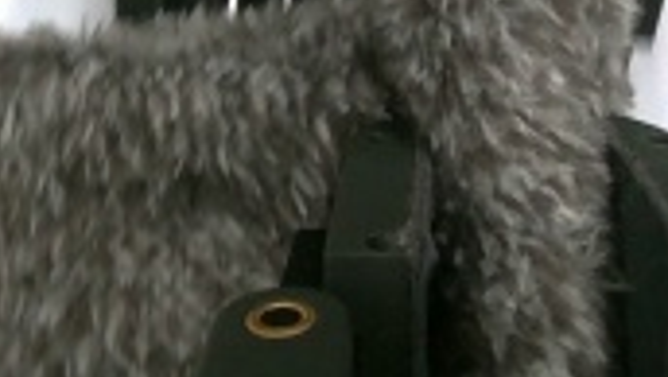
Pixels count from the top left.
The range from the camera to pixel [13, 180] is 0.09 metres.
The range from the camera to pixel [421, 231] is 0.08 metres.
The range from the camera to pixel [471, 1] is 0.09 metres.
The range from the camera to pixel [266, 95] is 0.09 metres.
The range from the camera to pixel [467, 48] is 0.08 metres.
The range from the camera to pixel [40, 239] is 0.09 metres.
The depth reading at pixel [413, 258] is 0.07 metres.
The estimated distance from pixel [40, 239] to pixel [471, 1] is 0.05 metres.
